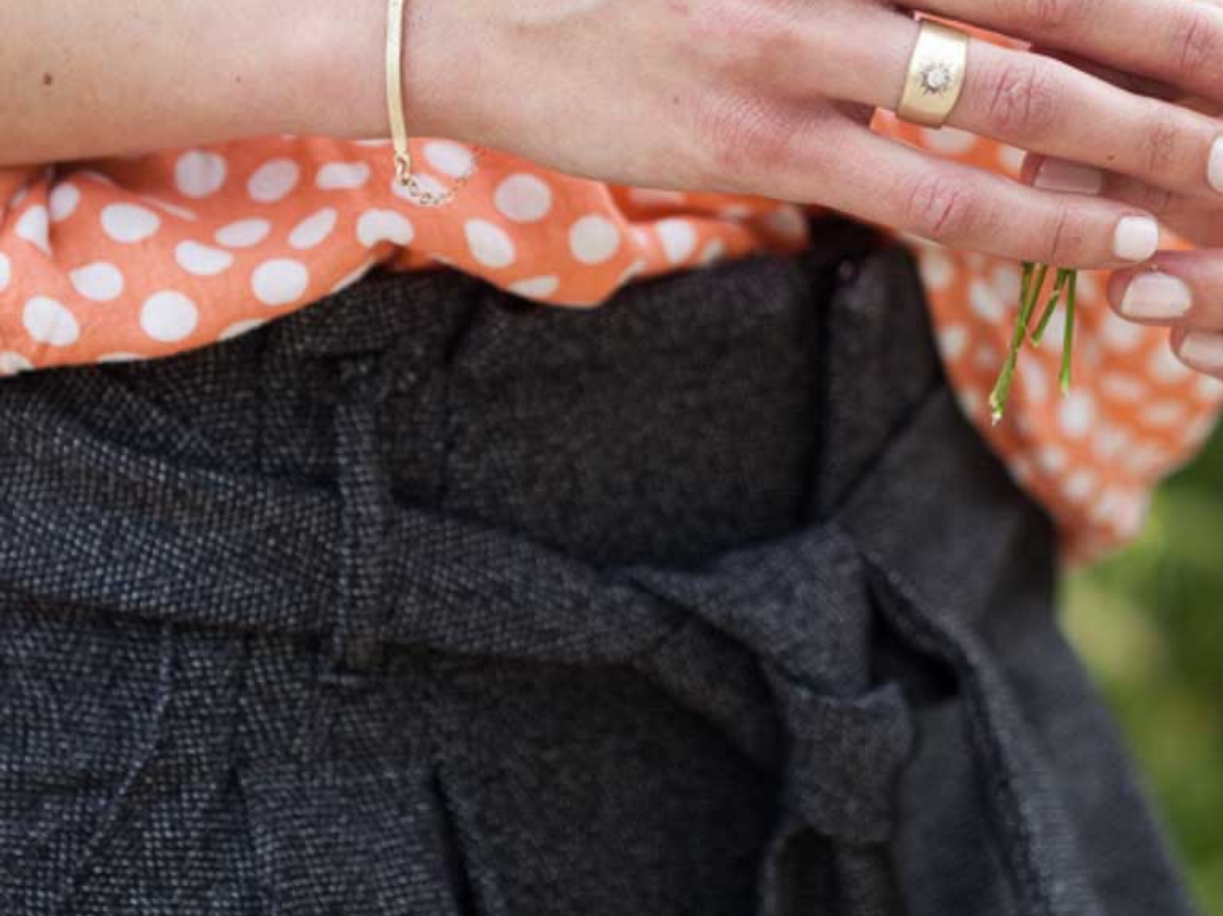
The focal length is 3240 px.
Would you mind estimating how wide the belt loop @ [357, 525] is?
Answer: 0.009 m
The gold ring @ [934, 75] length?
Answer: 0.019 m
The length of the belt loop @ [357, 525] is what?
Answer: 0.067 m
